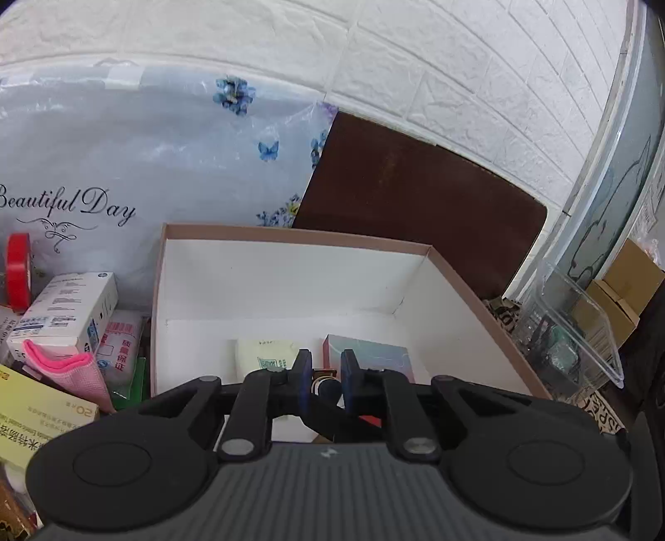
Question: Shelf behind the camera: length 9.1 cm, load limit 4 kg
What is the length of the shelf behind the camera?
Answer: 9.1 cm

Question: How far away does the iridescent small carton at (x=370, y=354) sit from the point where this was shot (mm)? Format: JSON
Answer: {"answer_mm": 328}

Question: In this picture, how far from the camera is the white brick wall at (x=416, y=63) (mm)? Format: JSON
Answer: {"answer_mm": 264}

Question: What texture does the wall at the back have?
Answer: It has a raised brick pattern with a rough, stone-like surface.

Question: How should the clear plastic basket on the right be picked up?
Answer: Grip it gently by the rim and keep it level.

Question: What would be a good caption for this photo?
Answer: A black gripper reaches toward an open box holding a few small items.

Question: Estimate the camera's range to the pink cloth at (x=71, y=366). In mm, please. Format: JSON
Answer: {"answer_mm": 147}

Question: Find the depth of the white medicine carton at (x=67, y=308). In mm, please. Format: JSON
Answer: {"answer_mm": 181}

